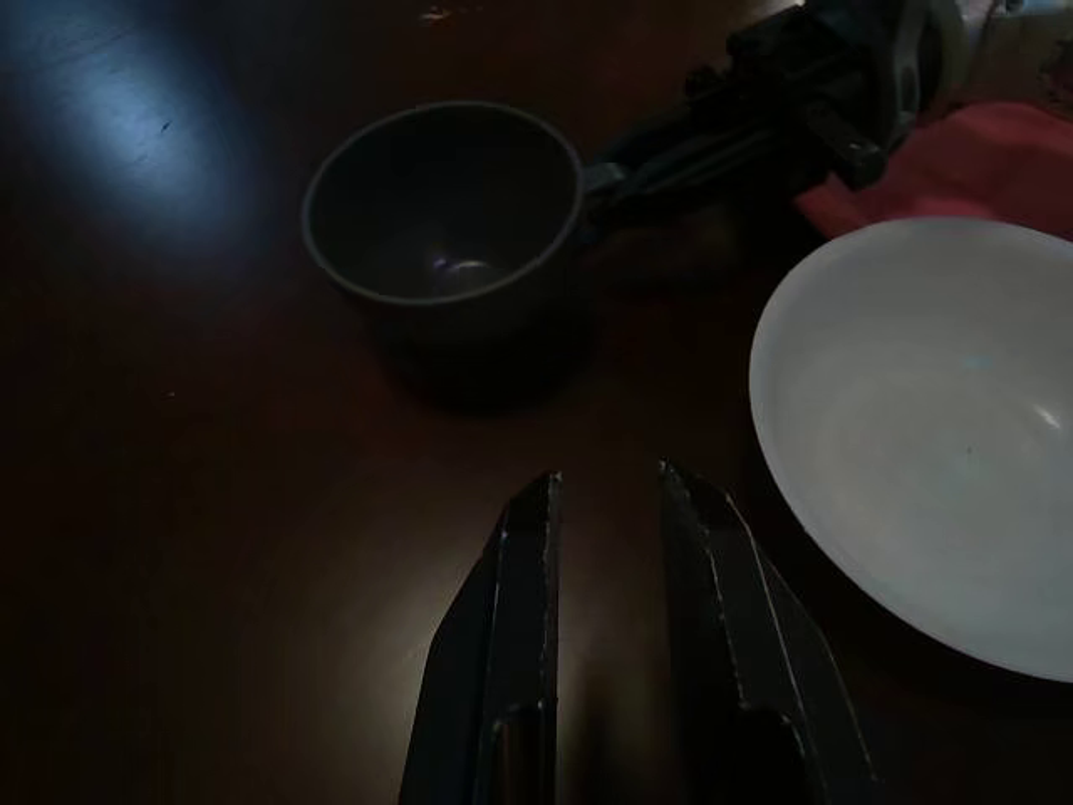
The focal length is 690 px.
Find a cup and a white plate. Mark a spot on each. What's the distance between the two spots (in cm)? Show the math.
Cup: at (445, 210), depth ≈ 27.8 cm
White plate: at (939, 436), depth ≈ 24.5 cm
Offset across the image ≈ 20.3 cm
Depth offset = 27.8 - 24.5 = 3.3 cm
Distance = √(offset across the image² + depth offset²) = √(20.3² + 3.3²) = 20.6 cm
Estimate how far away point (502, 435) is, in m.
0.254
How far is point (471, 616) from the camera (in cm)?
7.7
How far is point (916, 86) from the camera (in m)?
0.237
